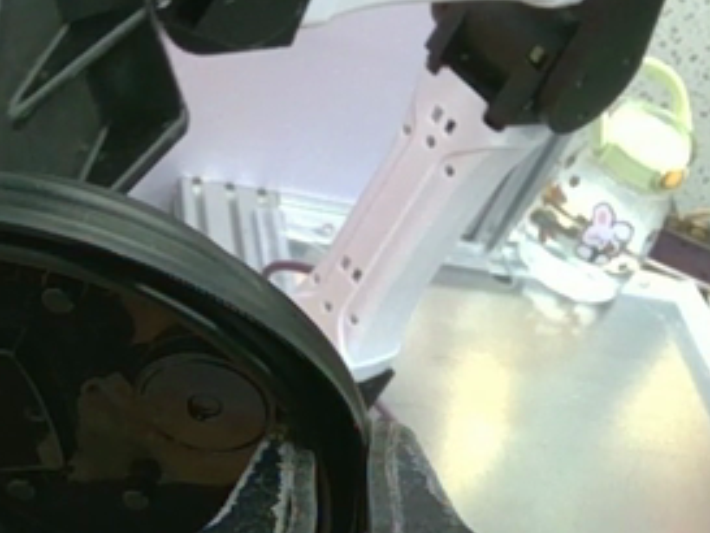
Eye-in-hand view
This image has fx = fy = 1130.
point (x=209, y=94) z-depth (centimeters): 95.9
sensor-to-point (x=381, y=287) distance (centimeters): 64.2
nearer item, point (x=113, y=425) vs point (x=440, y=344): point (x=113, y=425)
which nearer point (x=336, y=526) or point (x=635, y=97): point (x=336, y=526)
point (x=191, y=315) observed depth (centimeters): 13.0
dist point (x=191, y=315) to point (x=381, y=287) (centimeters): 51.3
